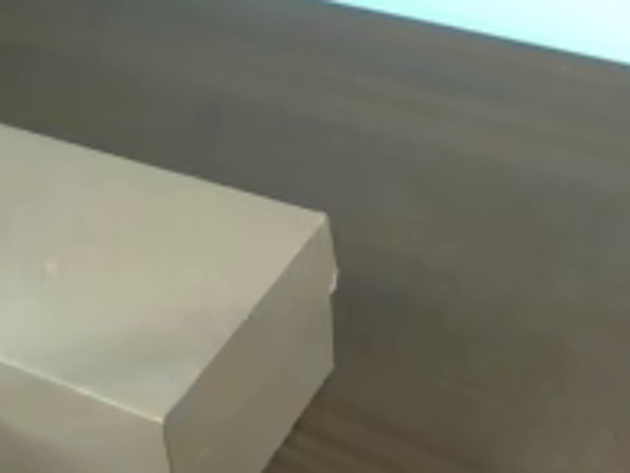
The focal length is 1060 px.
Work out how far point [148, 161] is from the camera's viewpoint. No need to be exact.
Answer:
About 70cm from the camera.
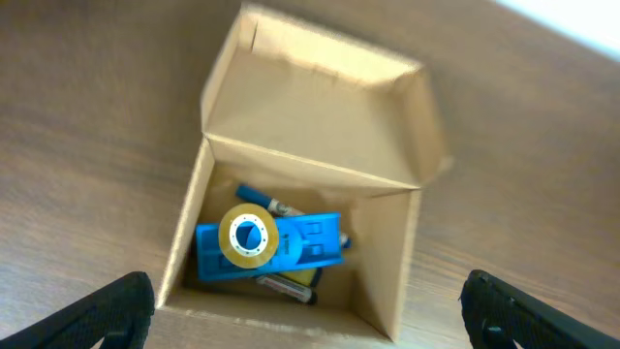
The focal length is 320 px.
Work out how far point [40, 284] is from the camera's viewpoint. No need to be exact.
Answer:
About 29cm from the camera.
